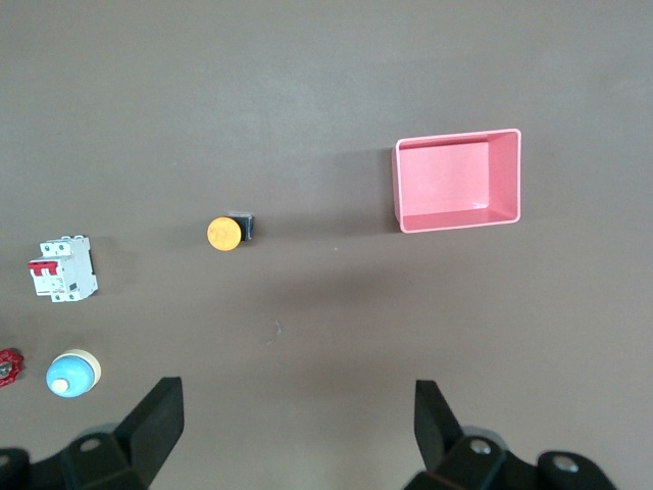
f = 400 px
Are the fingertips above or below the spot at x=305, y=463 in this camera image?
above

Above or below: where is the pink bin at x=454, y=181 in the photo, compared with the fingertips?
above

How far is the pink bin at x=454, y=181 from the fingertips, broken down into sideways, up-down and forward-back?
right by 0.182 meters, then up by 0.104 meters, then forward by 0.375 meters

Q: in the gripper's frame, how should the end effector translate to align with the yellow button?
left by 0.107 meters, then up by 0.043 meters

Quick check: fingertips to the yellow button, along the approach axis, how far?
about 0.293 meters

